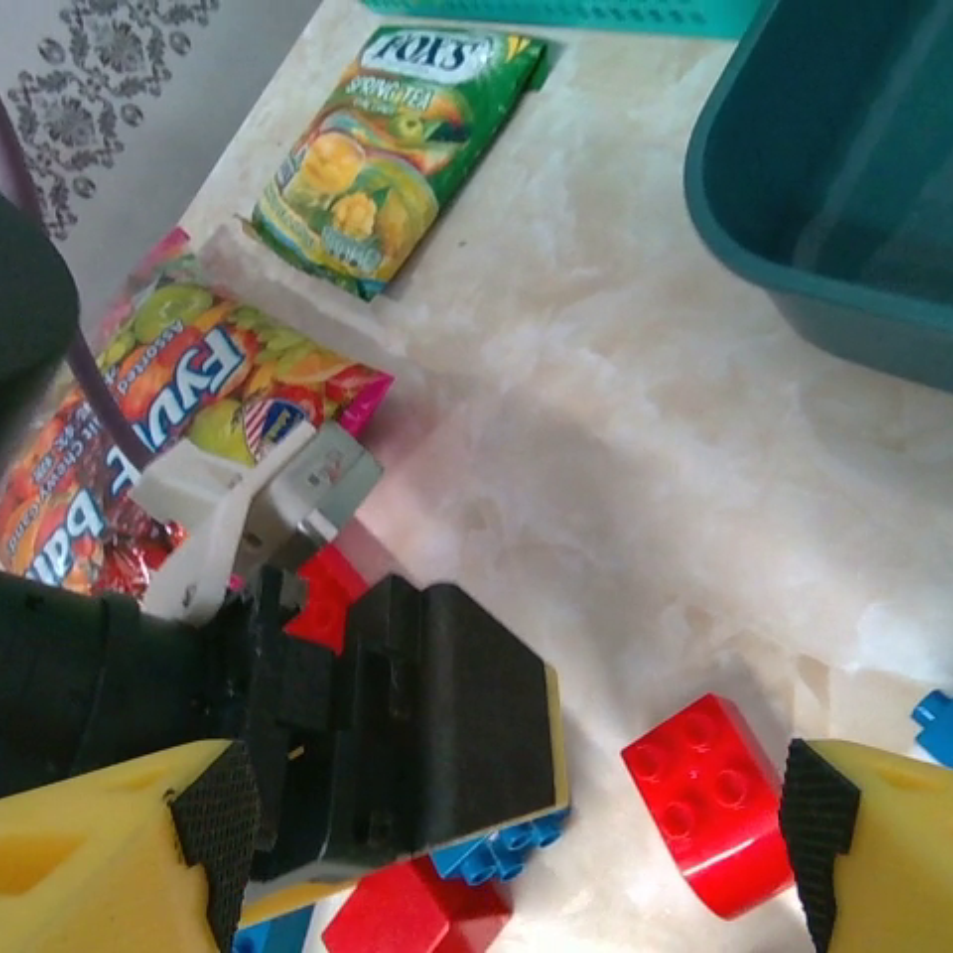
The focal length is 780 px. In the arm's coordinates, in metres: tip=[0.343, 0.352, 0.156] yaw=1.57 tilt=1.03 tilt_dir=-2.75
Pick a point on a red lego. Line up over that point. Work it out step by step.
Red lego: at (703, 775)
Where the gripper would land: (813, 828)
Error right in the picture ≈ -0.021 m
Error up in the picture ≈ 0.013 m
Picture right, in the arm's axes = (cos(yaw), sin(yaw)) = (cos(1.57), sin(1.57)) = (0.001, 1.000)
Picture up, in the arm's axes = (-sin(yaw), cos(yaw)) = (-1.000, 0.001)
Move = error right × picture right + error up × picture up = -0.021 × (0.001, 1.000) + 0.013 × (-1.000, 0.001) = (-0.013, -0.021) m
Goal = tip + move = (0.343, 0.352) + (-0.013, -0.021) = (0.330, 0.331) m
Length of the move = √((-0.013)² + (-0.021)²) = 0.025 m
Already lined up (within 0.02 m)? 0.025 ≥ 0.02, so no
